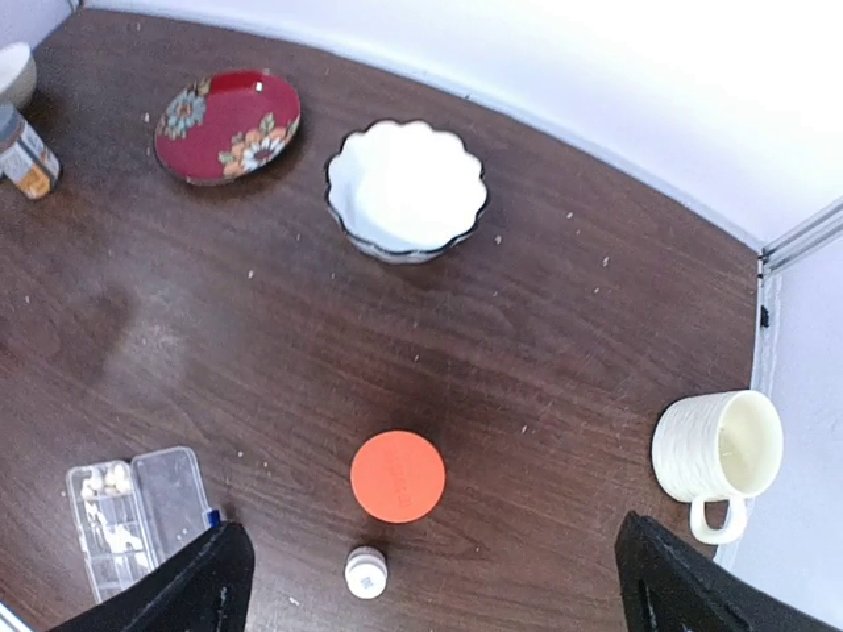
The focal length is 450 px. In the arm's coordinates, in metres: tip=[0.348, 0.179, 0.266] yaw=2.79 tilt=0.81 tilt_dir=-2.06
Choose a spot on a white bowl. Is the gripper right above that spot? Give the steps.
White bowl: pixel (405, 183)
Where the gripper would land: (398, 515)
Gap right in the image ~ 0.008 m
Gap up in the image ~ 0.280 m
Image right, in the arm's axes = (cos(yaw), sin(yaw)) = (cos(2.79), sin(2.79)) = (-0.939, 0.344)
Image up, in the arm's axes = (-sin(yaw), cos(yaw)) = (-0.344, -0.939)
Move = gap right * image right + gap up * image up = 0.008 * (-0.939, 0.344) + 0.280 * (-0.344, -0.939) = (-0.104, -0.260) m
Goal = tip + move = (0.348, 0.179) + (-0.104, -0.260) = (0.244, -0.081) m
Length of the move = sqrt((-0.104)**2 + (-0.260)**2) = 0.280 m
Lined up (within 0.02 m)? 0.280 >= 0.02, so no
